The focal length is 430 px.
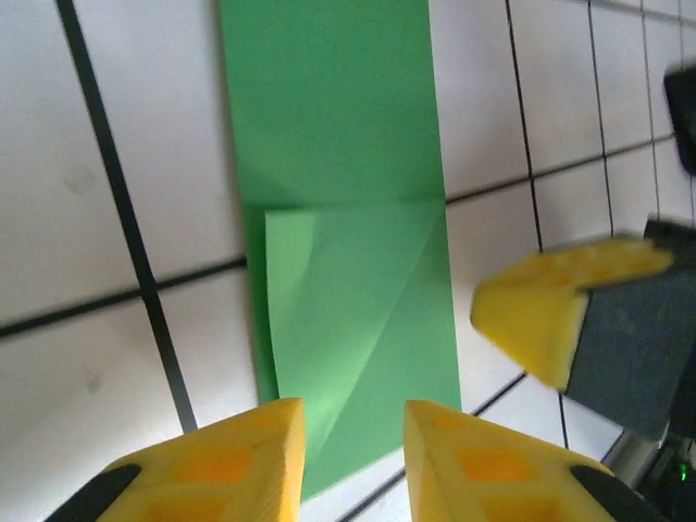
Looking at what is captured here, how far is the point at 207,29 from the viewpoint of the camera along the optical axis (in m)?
0.12

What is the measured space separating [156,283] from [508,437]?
3.62 inches

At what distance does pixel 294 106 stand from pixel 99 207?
0.220 ft

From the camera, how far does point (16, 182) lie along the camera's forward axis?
96mm

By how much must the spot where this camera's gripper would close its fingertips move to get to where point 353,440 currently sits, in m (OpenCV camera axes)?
(0.001, 0.031, 0.063)

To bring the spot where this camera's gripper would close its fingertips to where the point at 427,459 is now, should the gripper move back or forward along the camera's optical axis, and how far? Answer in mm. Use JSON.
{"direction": "back", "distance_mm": 25}

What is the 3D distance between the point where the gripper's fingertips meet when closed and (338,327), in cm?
6.0

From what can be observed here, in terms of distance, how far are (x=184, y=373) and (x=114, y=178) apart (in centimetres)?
5.5

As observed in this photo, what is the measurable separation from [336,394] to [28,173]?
110 millimetres

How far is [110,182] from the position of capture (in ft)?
0.35

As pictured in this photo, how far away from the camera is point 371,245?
16.1 cm

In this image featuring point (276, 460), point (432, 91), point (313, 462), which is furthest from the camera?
point (432, 91)

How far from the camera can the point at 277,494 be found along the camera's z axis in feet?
0.21

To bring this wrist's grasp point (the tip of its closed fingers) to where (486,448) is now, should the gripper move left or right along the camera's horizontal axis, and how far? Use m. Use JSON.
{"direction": "right", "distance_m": 0.022}

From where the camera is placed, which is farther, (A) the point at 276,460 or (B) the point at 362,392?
(B) the point at 362,392

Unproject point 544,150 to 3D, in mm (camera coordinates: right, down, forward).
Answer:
(111, -63, 240)

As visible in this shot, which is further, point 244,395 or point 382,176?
point 382,176

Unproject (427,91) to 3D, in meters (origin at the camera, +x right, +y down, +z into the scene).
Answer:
(0.034, -0.072, 0.180)

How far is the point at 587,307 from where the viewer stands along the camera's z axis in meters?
0.13

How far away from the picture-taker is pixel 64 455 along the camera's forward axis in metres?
0.10

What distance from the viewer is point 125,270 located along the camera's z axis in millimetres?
110

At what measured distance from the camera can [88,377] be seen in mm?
105

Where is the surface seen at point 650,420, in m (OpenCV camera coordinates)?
(0.095, 0.049, 0.133)

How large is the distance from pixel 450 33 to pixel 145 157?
0.477 ft

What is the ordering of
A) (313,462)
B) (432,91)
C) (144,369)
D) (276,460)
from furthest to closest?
(432,91)
(313,462)
(144,369)
(276,460)

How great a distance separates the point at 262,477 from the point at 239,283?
7.5cm
